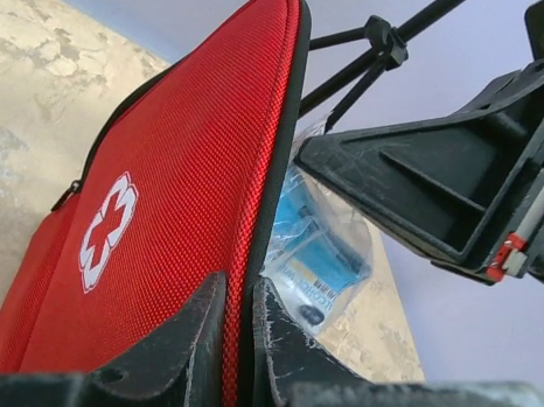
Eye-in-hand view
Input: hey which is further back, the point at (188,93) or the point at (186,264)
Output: point at (188,93)
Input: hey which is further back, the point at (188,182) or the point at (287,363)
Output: point at (188,182)
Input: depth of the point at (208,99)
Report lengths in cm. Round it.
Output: 20
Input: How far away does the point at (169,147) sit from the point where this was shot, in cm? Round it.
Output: 20
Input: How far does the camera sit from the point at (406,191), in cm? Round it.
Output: 19
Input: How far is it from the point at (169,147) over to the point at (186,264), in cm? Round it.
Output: 7
